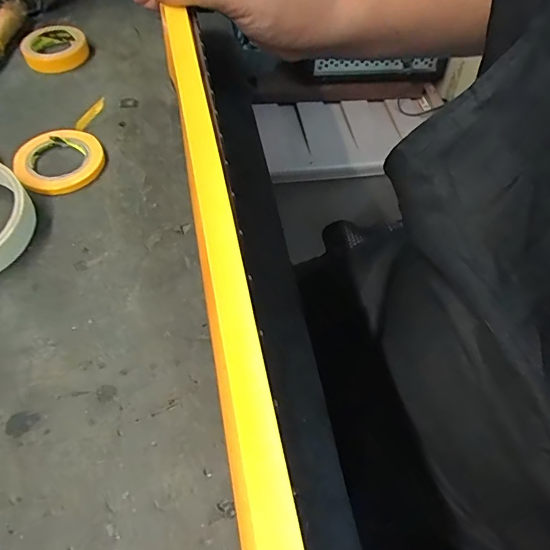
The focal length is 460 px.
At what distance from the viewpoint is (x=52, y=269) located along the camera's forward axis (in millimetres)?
278

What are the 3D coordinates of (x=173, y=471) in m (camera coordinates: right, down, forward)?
(-0.047, 0.091, 0.215)

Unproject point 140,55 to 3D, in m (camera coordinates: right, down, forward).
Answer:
(-0.113, -0.186, 0.392)

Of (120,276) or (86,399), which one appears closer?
(86,399)

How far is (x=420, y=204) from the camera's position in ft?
0.819

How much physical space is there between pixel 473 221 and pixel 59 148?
0.925 feet

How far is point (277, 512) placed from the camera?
6.30 inches

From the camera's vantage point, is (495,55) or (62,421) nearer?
(62,421)

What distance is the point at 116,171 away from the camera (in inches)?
12.67

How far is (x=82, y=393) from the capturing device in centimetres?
23.5

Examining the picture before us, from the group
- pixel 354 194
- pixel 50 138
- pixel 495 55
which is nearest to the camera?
pixel 495 55

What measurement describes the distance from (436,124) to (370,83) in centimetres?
85.8

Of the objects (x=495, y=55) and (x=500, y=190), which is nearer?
(x=500, y=190)

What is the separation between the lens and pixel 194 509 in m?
0.207

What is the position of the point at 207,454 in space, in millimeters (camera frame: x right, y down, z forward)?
(-32, 85, 220)

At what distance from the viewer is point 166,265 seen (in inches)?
11.04

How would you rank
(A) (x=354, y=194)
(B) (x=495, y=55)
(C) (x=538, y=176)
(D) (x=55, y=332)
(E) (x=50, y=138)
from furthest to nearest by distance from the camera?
(A) (x=354, y=194) → (E) (x=50, y=138) → (B) (x=495, y=55) → (D) (x=55, y=332) → (C) (x=538, y=176)

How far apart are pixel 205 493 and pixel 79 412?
75mm

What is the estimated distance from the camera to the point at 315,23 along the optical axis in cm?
34.7

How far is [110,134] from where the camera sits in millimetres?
343

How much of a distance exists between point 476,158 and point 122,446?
0.224 m

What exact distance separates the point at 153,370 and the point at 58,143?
0.638ft

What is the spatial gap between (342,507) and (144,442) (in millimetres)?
98
